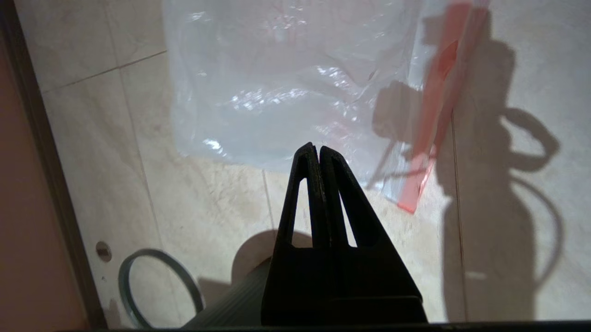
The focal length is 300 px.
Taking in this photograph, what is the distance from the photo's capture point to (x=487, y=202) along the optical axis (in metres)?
0.412

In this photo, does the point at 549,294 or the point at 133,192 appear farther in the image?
the point at 133,192

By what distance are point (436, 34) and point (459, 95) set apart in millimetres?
88

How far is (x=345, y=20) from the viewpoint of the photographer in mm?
392

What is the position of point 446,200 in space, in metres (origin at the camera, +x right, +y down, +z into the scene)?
(0.221, 0.049, 0.432)

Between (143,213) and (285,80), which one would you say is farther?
(143,213)

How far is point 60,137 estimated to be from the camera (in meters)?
0.757

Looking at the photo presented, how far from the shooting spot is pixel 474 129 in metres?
0.397

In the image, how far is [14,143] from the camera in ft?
2.323

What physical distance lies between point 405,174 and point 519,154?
5.82 inches

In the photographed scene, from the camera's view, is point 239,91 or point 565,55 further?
point 239,91

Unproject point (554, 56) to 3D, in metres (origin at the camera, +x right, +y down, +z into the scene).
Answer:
(0.306, -0.131, 0.347)

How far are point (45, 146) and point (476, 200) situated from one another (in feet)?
3.200

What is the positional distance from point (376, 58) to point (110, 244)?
0.787 m

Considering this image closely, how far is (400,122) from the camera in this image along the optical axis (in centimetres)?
38.2

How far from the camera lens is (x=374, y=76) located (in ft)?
1.243

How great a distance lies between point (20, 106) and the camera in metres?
0.723

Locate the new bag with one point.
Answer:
(277, 83)
